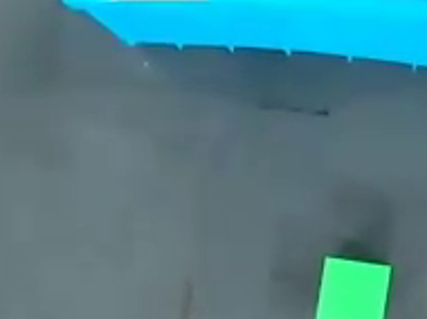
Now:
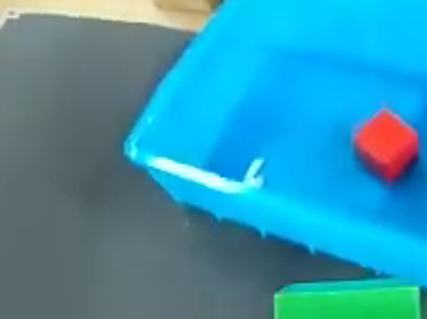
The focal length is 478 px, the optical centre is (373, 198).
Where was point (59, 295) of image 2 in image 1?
[28, 186]
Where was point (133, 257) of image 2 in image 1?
[95, 116]
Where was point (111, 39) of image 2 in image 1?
out of view
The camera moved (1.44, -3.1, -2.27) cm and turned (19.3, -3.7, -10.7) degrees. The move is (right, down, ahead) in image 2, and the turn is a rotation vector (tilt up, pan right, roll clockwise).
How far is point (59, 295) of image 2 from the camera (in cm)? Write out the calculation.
In image 1: (28, 186)
Lens distortion: too large to triangulate
Depth ~ 28.0 cm
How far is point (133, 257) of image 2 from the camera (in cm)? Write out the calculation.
In image 1: (95, 116)
Lens distortion: too large to triangulate
Depth ~ 29.2 cm
